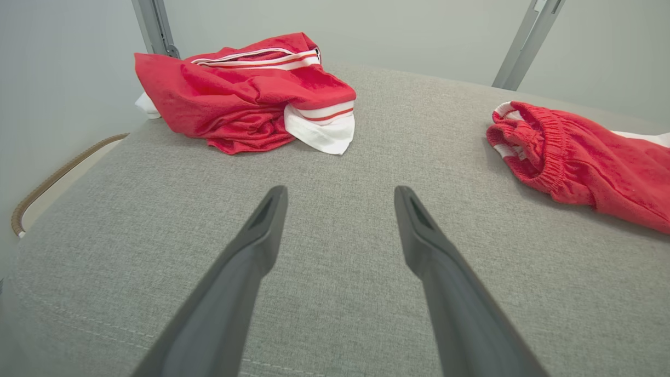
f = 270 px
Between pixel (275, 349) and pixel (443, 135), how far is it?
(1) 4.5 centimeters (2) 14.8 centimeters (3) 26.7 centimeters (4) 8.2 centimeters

(3) 26.7 centimeters

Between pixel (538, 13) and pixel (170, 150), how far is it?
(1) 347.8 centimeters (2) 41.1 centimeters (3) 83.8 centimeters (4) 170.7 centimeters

(3) 83.8 centimeters

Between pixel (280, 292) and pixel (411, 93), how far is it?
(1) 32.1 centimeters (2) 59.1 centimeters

(1) 32.1 centimeters

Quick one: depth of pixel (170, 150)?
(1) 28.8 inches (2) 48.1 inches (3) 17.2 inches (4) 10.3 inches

(4) 10.3 inches

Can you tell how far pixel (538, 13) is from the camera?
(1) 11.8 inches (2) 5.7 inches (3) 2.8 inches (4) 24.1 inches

(4) 24.1 inches

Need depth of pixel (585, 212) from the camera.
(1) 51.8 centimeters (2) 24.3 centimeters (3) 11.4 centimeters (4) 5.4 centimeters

(2) 24.3 centimeters

